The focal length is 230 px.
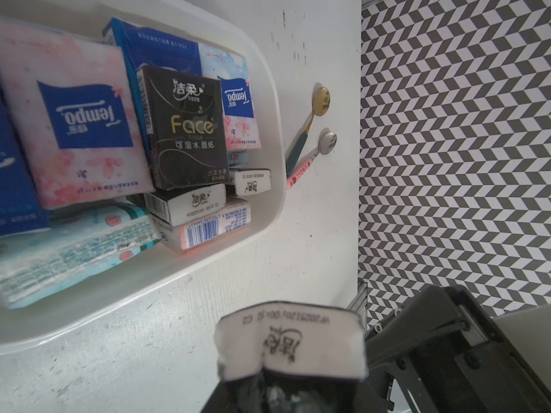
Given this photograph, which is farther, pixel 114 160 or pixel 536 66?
pixel 536 66

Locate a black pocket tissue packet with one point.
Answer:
[289,343]

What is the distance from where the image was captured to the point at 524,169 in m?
0.48

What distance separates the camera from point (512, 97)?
1.555ft

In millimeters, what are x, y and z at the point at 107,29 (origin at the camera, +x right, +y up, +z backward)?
(-101, 100, -146)

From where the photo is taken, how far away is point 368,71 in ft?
2.07

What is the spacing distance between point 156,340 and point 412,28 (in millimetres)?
761

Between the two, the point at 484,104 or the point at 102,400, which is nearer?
the point at 102,400

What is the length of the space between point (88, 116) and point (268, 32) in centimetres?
28.4

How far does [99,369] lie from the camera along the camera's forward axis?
0.603ft

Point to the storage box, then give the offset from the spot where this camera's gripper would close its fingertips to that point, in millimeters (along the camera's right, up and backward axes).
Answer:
(275, 143), offset (0, 117, -160)

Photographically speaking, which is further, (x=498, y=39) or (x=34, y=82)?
(x=498, y=39)

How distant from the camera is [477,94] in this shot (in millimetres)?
508

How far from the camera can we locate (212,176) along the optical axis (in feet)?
0.61

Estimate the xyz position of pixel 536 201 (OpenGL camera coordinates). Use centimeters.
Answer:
(54.1, 1.1, -47.4)

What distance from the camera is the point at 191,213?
0.18m

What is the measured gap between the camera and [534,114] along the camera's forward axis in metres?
0.46

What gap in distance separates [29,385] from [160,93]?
20.3cm

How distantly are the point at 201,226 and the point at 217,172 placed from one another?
43mm
